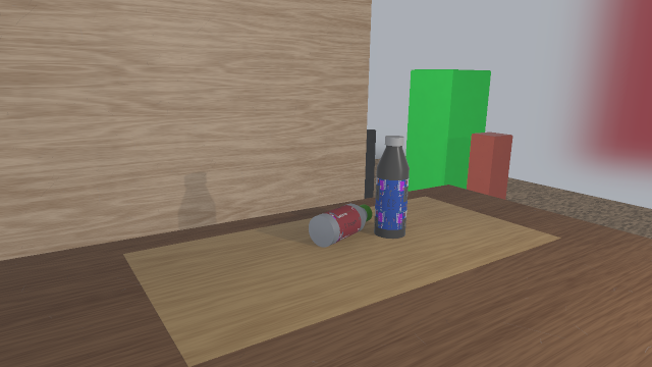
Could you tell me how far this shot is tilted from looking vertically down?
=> About 76 deg
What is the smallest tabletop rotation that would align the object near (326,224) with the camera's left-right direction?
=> About 53 deg
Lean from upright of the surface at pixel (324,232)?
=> About 0 deg
